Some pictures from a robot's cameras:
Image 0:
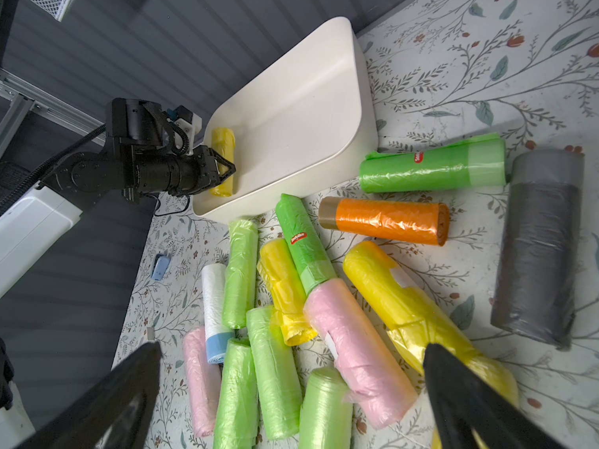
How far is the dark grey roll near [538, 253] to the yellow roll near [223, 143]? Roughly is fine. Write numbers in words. Fifty centimetres.
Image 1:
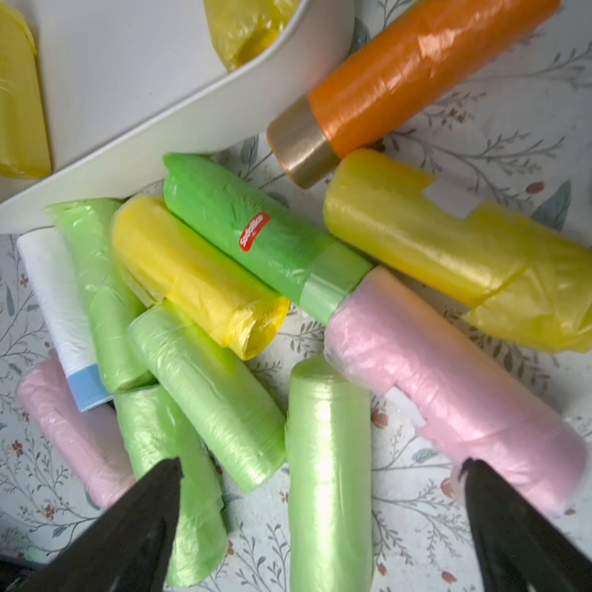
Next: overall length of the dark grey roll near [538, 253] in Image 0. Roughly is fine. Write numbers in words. Fifteen centimetres.
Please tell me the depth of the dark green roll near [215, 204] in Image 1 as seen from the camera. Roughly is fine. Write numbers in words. Twenty-one centimetres.
